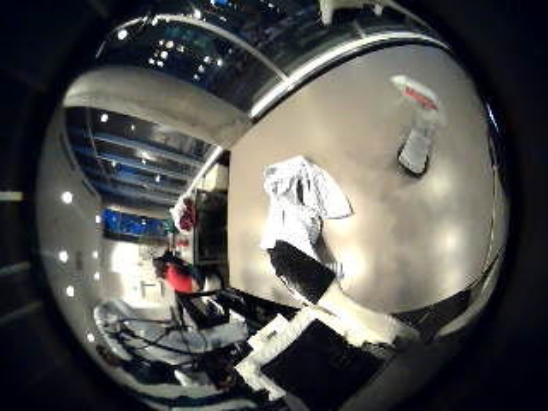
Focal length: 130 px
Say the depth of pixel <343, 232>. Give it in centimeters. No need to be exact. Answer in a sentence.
The picture puts pixel <343, 232> at a depth of 32cm.

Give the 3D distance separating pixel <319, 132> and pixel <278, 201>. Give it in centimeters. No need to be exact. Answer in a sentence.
In the real scene, pixel <319, 132> and pixel <278, 201> are separated by 30cm, point to point.

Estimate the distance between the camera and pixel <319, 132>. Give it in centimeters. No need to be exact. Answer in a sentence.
In camera coordinates, pixel <319, 132> has a depth of 43cm.

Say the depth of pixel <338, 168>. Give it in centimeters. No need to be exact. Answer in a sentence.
Seen from the camera, pixel <338, 168> lies at a depth of 36cm.

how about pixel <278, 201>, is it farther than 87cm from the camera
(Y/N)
N.

